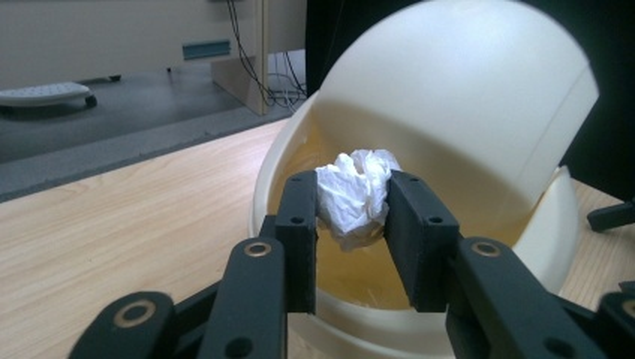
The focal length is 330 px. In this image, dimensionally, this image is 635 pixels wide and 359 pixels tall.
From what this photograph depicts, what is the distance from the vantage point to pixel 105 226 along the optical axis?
0.976ft

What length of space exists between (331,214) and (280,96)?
1.854 meters

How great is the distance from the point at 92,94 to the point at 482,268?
6.607 ft

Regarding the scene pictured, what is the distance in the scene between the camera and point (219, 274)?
27.0cm

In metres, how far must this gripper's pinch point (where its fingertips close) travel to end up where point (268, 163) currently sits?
0.046

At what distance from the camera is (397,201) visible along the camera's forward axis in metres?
0.091

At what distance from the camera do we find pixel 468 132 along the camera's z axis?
104 millimetres

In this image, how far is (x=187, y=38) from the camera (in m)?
1.321

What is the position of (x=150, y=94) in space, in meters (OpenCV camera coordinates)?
(-0.947, -0.481, 1.830)

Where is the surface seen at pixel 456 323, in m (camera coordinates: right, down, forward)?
(0.030, 0.031, 0.070)

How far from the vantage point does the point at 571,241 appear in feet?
0.333

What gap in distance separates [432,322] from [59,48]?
56.33 inches

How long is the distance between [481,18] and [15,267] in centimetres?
35.3

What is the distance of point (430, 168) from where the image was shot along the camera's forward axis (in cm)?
10.1

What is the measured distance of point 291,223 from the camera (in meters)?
0.075

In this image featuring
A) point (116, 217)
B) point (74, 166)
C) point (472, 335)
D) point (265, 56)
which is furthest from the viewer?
point (265, 56)

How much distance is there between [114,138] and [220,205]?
1.406 meters

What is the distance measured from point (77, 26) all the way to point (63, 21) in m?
0.035

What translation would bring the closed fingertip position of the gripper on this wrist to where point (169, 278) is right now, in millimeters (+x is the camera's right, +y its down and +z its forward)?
(-129, 73, 148)

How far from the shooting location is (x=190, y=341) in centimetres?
6.1

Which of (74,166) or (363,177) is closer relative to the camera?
(363,177)

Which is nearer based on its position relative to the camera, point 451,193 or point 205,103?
point 451,193

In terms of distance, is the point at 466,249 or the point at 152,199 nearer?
the point at 466,249

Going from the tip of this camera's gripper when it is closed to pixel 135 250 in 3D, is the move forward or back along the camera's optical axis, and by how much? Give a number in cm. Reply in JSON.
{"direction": "forward", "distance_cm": 16.7}

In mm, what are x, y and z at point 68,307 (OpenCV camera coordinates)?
(-182, 93, 235)

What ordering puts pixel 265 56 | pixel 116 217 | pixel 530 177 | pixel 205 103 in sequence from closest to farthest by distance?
pixel 530 177 < pixel 116 217 < pixel 265 56 < pixel 205 103

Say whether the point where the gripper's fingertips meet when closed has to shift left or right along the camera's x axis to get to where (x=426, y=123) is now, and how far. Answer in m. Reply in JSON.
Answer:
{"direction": "right", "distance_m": 0.027}
